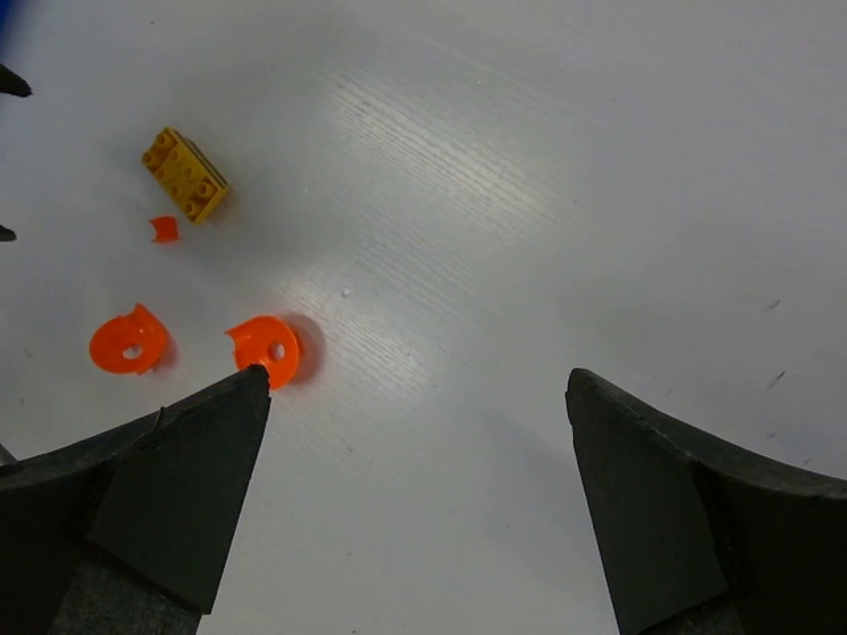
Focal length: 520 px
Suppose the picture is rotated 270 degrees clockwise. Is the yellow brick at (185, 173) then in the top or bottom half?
bottom
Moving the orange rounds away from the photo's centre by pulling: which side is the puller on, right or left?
left
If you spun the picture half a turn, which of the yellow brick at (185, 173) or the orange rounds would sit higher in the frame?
the orange rounds
